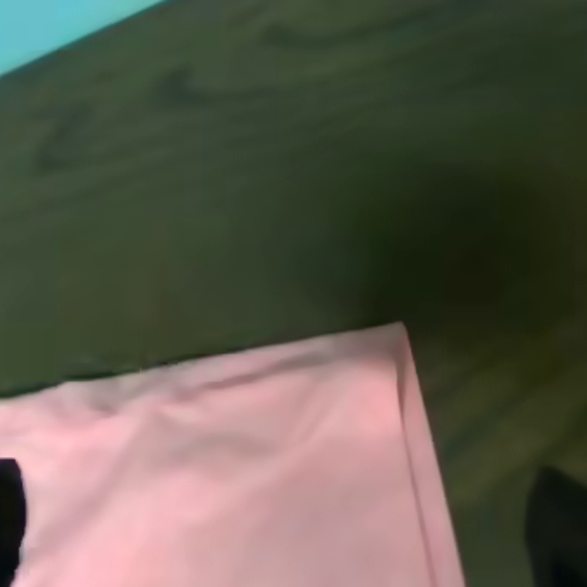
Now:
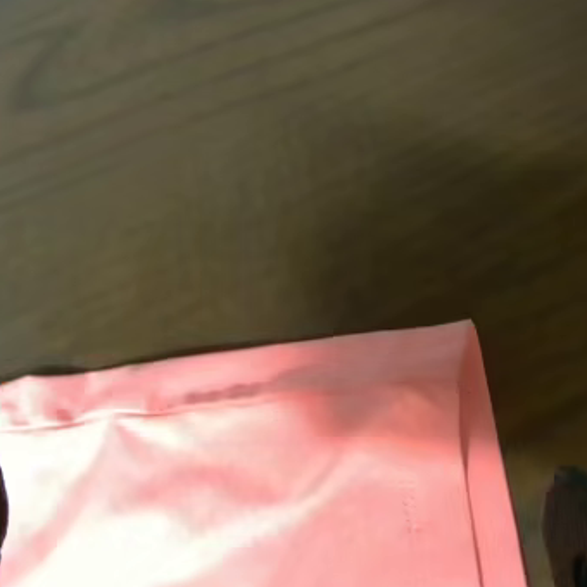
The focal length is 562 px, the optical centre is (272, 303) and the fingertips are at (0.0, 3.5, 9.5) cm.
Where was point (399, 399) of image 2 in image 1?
[357, 377]
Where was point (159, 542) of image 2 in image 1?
[188, 491]
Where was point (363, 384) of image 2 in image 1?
[331, 369]
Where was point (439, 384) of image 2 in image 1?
[382, 365]
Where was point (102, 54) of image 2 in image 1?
[115, 129]
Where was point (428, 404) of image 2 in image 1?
[376, 379]
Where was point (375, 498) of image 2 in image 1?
[344, 443]
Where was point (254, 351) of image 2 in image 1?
[252, 351]
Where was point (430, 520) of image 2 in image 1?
[381, 455]
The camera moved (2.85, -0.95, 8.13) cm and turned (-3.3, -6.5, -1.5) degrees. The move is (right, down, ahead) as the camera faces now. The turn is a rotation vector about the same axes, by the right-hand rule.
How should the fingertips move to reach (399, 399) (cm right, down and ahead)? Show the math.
Match in image 1: (357, 377)
Lens distortion: small
With the camera's turn undone = (357, 377) rotated by (3.3, 6.5, 1.5) degrees = (421, 349)
Parallax in y = 349 - 399 = -50 px
Pixels from centre = 349 - 303 = 46 px
Depth = (focal length * move down - pixels from centre * move ahead) / parallax = (562 * (-0.95) - 46 * 8.13) / (-50) = (-533.9 - 373.98) / (-50) = -907.88 / (-50) = 18.2 cm
Right of the camera = (x - centre x) * depth / focal length = (399 - 272) * 18.2 / 562 = 4.1 cm
Down from the camera = (y - centre y) * depth / focal length = (399 - 303) * 18.2 / 562 = 3.1 cm
Offset = (right, down, depth) - fingertips = (4.1, 3.1, 18.2) - (0.0, 3.5, 9.5) = (4.1, -0.4, 8.7) cm
If I closed now, would that point be between the fingertips? no
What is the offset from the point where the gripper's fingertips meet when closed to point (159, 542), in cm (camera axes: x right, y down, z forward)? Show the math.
Match in image 1: (188, 491)
Lens distortion: small
With the camera's turn undone = (188, 491) rotated by (3.3, 6.5, 1.5) degrees = (249, 452)
Parallax in x = 249 - 159 = 90 px
Pixels from centre = 249 - 272 = -23 px
Depth = (focal length * move right - pixels from centre * move ahead) / parallax = (562 * 2.85 - (-23) * 8.13) / 90 = (1601.7 - (-186.99)) / 90 = 1788.69 / 90 = 19.9 cm
Right of the camera = (x - centre x) * depth / focal length = (159 - 272) * 19.9 / 562 = -4.0 cm
Down from the camera = (y - centre y) * depth / focal length = (542 - 303) * 19.9 / 562 = 8.5 cm
Offset = (right, down, depth) - fingertips = (-4.0, 8.5, 19.9) - (0.0, 3.5, 9.5) = (-4.0, 5.0, 10.4) cm
If I closed now, would that point be between the fingertips? no
